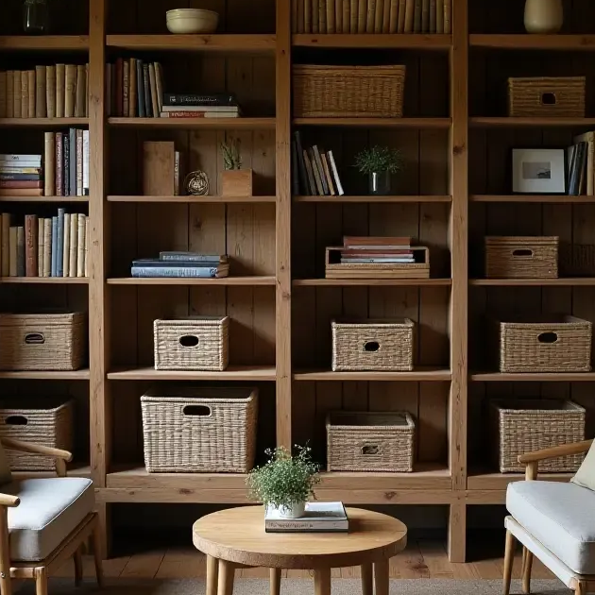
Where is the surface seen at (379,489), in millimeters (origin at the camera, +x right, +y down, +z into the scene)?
(353, 831, 4296)

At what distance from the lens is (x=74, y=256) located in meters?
4.34

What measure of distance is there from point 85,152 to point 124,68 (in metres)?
0.41

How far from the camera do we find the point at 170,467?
433cm

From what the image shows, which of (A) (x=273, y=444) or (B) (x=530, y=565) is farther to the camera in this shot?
(A) (x=273, y=444)

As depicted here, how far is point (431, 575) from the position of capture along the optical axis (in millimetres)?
4113

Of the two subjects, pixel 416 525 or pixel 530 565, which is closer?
pixel 530 565

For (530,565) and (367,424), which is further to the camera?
(367,424)

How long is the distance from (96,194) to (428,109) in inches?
61.7

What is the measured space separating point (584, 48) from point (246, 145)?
5.11 feet

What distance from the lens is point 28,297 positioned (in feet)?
15.5

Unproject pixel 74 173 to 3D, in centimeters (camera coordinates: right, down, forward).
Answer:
(-97, -54, 432)

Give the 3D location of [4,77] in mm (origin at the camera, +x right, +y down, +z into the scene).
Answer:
(-1284, -961, 4342)

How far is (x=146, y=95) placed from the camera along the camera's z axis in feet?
14.3

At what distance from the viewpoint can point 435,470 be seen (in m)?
4.39

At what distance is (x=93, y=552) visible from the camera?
420 cm

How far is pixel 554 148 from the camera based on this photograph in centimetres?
452

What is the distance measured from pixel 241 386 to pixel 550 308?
1494 millimetres

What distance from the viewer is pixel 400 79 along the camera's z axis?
4316mm

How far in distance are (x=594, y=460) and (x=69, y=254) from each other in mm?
2334

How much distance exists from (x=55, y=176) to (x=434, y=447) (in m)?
2.12
